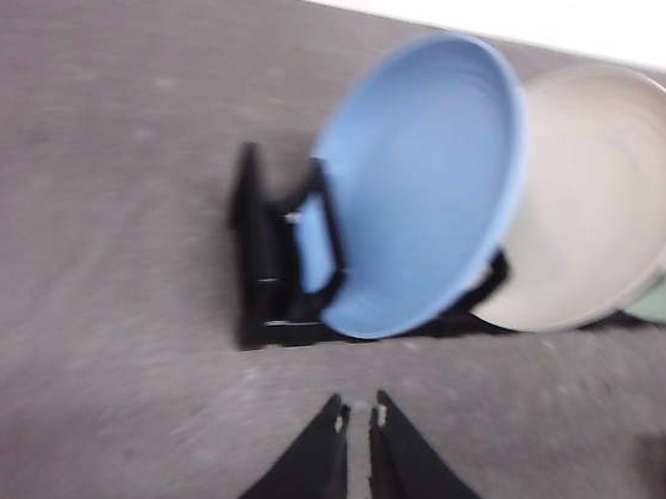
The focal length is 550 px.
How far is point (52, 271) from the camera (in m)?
0.371
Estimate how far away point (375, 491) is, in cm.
10.7
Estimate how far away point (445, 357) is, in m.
0.428
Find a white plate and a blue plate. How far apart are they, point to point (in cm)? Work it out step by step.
White plate: at (606, 216), depth ~ 39.8 cm
Blue plate: at (420, 149), depth ~ 38.7 cm
Difference in the image plane ~ 14.2 cm
Depth difference = 39.8 - 38.7 = 1.1 cm
Straight-line distance = sqrt(difference in the image plane**2 + depth difference**2) = sqrt(14.2**2 + 1.1**2) = 14.2 cm
